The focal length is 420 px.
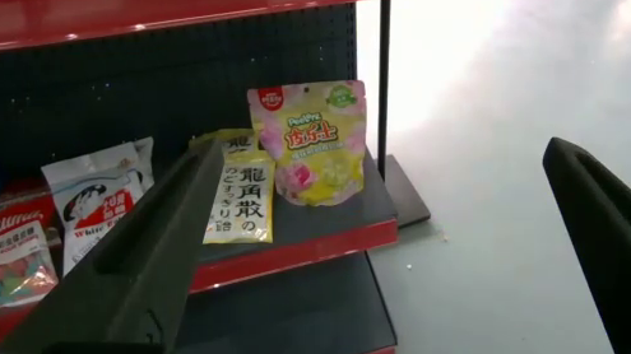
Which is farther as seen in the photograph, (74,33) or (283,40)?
(283,40)

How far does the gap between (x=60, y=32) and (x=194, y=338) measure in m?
0.808

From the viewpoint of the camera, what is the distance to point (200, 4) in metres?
0.363

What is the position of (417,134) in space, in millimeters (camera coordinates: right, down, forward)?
(396, -162, 1577)

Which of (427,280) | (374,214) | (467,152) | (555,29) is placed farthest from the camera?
(555,29)

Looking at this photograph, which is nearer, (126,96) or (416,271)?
(126,96)

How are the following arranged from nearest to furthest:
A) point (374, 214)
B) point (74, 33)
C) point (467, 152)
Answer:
point (74, 33), point (374, 214), point (467, 152)

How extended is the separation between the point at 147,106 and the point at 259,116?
273mm

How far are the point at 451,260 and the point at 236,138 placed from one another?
77.1 cm

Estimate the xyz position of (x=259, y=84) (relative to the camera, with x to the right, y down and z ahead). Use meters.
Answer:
(-0.102, -0.174, 0.797)

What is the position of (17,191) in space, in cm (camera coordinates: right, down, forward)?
(-51.7, 2.5, 77.7)

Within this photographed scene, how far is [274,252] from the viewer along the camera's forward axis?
0.668 m

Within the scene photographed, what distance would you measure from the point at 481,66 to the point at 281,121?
4.959ft

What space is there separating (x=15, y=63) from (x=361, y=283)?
2.705 feet

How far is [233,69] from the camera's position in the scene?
2.516 feet

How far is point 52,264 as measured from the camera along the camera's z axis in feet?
2.172

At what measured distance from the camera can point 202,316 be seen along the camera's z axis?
102.6cm

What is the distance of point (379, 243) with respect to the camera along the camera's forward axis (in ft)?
2.321

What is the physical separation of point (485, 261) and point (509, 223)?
0.586 ft

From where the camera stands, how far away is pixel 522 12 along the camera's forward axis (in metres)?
2.134

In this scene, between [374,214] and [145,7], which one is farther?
[374,214]

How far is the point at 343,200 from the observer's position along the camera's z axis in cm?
71.6

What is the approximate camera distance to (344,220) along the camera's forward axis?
69.3 centimetres
